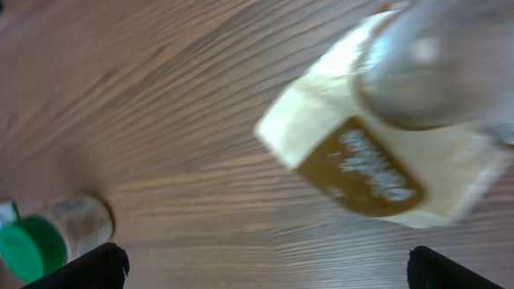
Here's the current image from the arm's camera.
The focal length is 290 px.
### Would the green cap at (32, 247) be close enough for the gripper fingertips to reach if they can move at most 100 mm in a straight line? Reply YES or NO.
NO.

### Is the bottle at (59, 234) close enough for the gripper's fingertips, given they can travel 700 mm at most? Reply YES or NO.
YES.

